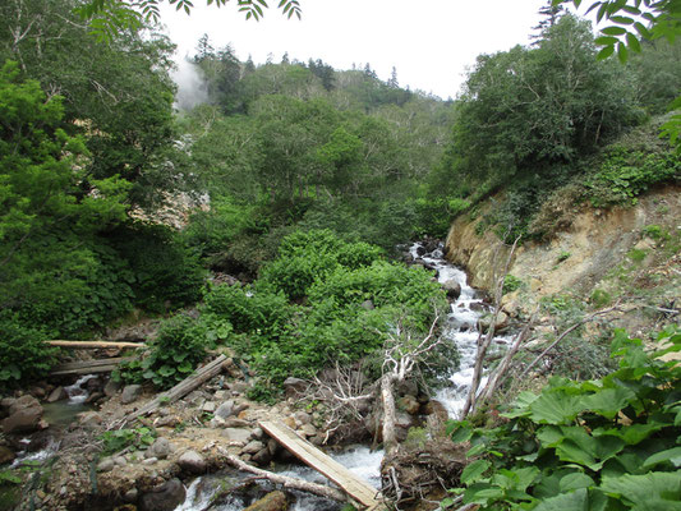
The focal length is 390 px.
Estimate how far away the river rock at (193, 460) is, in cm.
505.1
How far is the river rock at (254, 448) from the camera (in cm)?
545.3
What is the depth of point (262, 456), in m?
5.36
